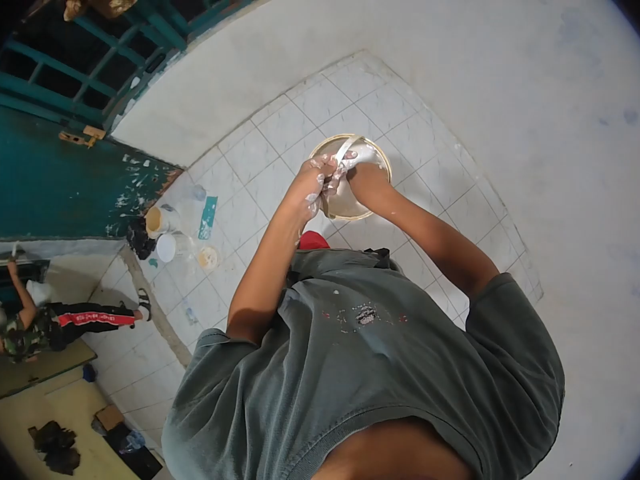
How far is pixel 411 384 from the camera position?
0.174m

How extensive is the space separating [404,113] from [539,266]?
4.548ft

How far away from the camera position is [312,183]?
1.150 feet

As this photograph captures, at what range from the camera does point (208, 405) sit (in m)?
0.160

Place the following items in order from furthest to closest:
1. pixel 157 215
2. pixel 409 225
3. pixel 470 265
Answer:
pixel 157 215, pixel 409 225, pixel 470 265

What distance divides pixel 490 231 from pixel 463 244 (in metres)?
1.309

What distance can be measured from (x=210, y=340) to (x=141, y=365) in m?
2.490

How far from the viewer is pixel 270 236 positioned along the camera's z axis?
0.361 m

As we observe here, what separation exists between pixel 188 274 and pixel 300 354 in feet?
5.510

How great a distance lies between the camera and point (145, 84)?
76.6cm

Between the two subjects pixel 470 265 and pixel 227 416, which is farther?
pixel 470 265

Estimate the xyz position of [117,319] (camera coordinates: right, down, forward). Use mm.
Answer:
(-1496, 574, 1281)

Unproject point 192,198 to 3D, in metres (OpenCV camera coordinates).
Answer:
(-0.904, -0.300, 1.571)

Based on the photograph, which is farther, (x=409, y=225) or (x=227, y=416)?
(x=409, y=225)

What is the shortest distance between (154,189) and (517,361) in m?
2.045

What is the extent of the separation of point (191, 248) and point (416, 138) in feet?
5.506

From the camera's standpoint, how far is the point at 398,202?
379mm

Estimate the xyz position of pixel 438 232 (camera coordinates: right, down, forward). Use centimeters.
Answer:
(18.2, -1.3, 34.9)

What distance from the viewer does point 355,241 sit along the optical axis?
149.2 centimetres

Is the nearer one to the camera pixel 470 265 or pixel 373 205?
pixel 470 265

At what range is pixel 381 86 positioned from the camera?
137.0cm

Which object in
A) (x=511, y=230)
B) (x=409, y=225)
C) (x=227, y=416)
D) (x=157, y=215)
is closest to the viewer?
(x=227, y=416)

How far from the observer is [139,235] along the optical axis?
157.8 cm
